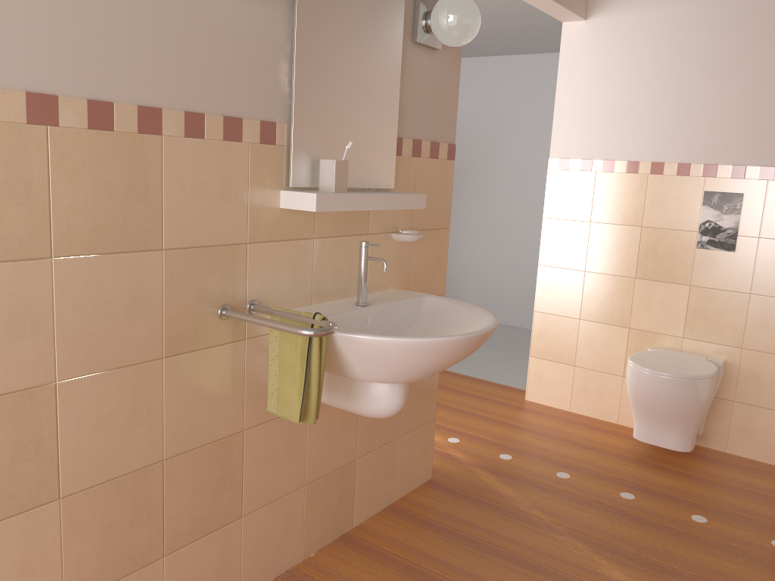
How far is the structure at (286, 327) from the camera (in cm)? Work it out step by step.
Opposite edges: (221, 306), (335, 329)
Physical size ≈ 30.0 cm
Size in the image = √((335 − 221)² + (329 − 306)²) = 116 px
Focal length ≈ 670 px
Depth = focal length × physical size / size in the image = 670 × 30.0 / 116 = 173.3 cm
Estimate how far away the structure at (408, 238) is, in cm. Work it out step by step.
Opposite edges: (391, 235), (422, 236)
Physical size ≈ 11.0 cm
Size in the image = √((422 − 391)² + (236 − 235)²) = 31 px
Depth = focal length × physical size / size in the image = 670 × 11.0 / 31 = 237.7 cm
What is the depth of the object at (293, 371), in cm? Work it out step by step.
Opposite edges: (299, 335), (291, 421)
Physical size ≈ 23.0 cm
Size in the image = √((299 − 291)² + (421 − 335)²) = 86 px
Depth = focal length × physical size / size in the image = 670 × 23.0 / 86 = 179.2 cm
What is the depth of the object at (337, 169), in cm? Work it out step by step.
Opposite edges: (349, 141), (344, 192)
Physical size ≈ 14.9 cm
Size in the image = √((349 − 344)² + (192 − 141)²) = 51 px
Depth = focal length × physical size / size in the image = 670 × 14.9 / 51 = 195.7 cm
